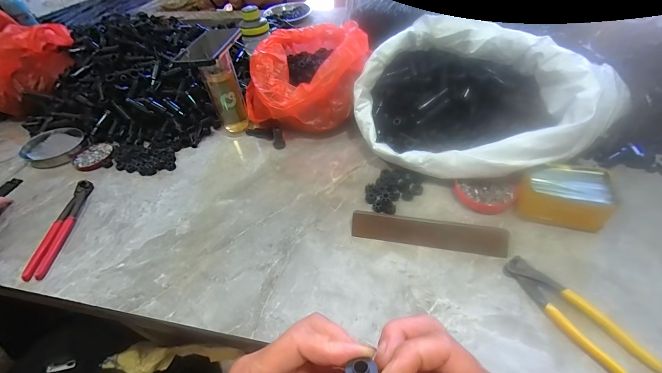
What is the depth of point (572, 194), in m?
0.435
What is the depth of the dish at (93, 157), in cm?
65.8
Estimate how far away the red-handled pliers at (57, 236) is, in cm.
53.0
